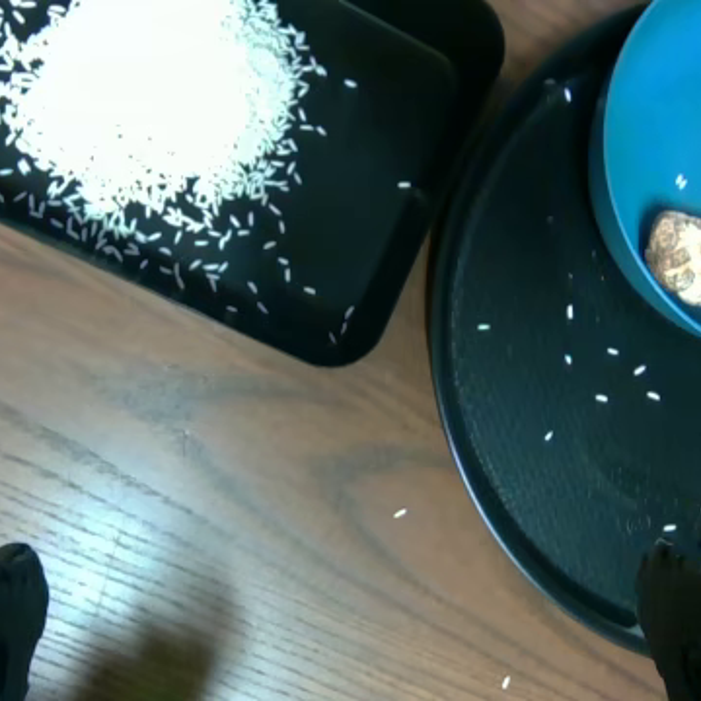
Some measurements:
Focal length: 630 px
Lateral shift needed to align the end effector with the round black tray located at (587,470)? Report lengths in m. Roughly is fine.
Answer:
Right: 0.13 m
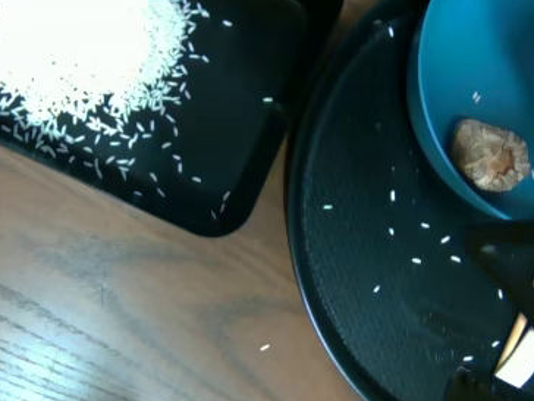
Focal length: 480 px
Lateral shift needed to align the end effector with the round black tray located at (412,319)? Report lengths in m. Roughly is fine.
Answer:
Right: 0.13 m
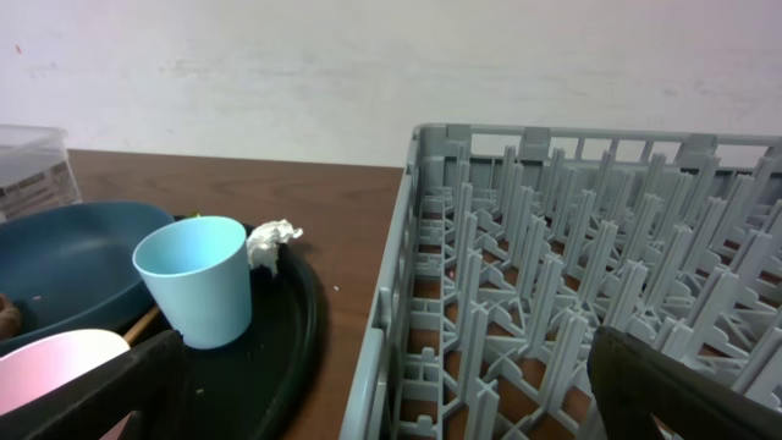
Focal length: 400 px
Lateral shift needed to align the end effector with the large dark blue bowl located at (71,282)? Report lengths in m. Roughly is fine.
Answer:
Left: 0.30 m
